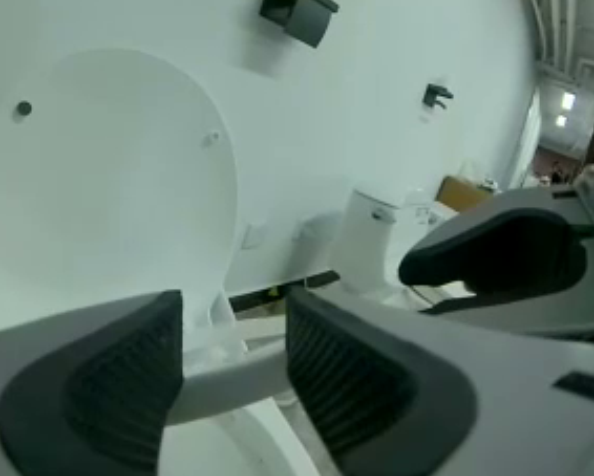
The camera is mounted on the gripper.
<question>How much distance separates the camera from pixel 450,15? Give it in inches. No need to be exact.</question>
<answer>It's roughly 51 inches from the lens.</answer>
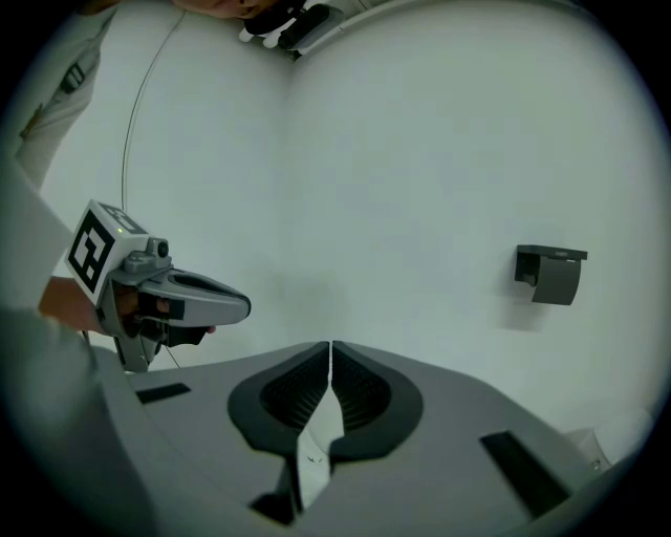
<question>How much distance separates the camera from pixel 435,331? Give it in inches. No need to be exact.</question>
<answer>It's roughly 18 inches from the lens.</answer>
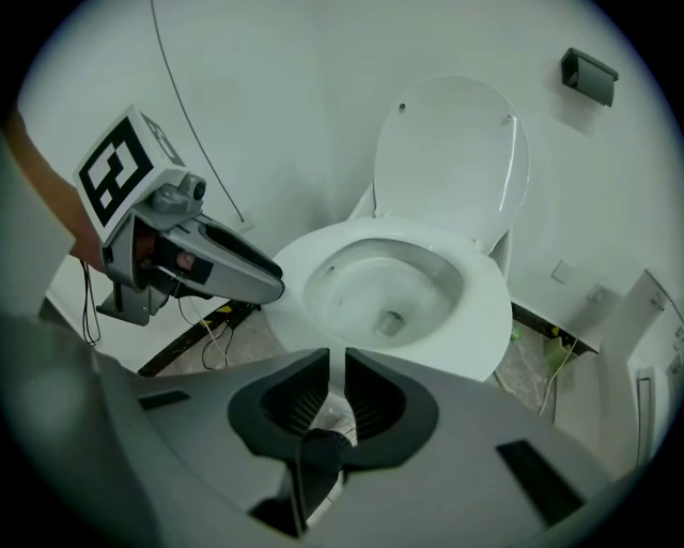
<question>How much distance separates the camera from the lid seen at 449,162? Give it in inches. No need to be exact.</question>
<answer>It's roughly 12 inches from the lens.</answer>
